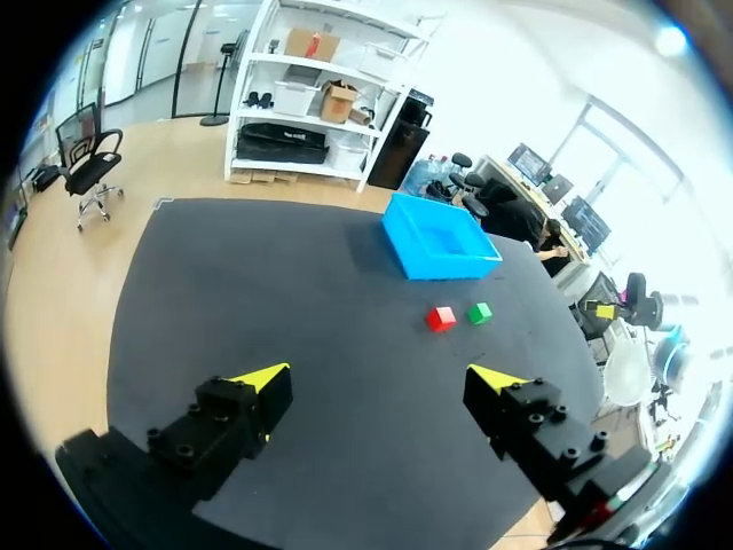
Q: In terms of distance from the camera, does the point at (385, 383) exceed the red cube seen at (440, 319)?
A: Nope.
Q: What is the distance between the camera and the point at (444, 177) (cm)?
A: 225.7 centimetres.
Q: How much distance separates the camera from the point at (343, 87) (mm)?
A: 1182 millimetres.
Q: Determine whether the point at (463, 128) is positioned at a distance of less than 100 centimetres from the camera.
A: Nope.
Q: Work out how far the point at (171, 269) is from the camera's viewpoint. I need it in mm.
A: 234 millimetres.
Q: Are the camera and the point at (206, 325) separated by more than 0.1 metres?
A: Yep.
